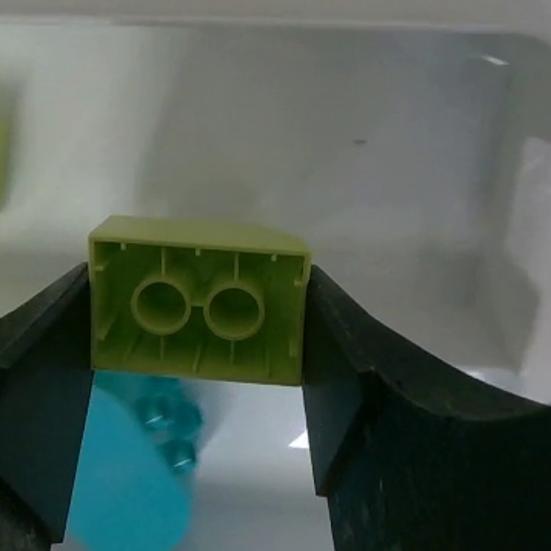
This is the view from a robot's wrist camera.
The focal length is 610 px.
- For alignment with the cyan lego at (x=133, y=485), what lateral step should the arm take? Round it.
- left 0.02 m
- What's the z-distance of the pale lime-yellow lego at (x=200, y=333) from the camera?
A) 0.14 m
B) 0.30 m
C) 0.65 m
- A)
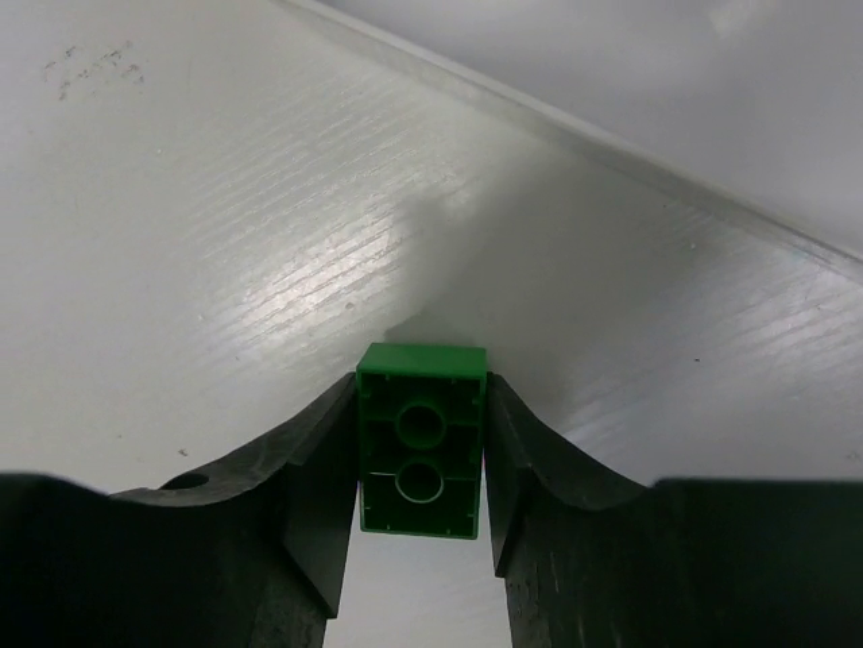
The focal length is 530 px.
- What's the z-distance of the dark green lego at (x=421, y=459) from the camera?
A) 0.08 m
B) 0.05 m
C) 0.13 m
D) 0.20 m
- C)
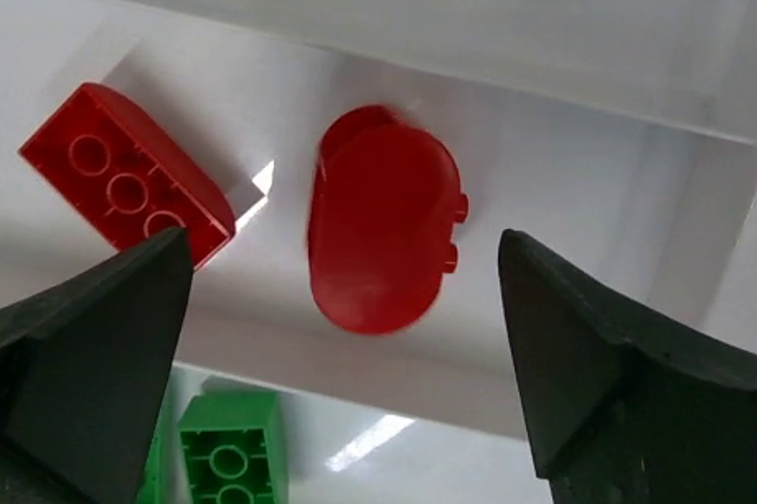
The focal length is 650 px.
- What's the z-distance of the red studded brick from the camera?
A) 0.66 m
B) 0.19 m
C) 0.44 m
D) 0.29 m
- B)
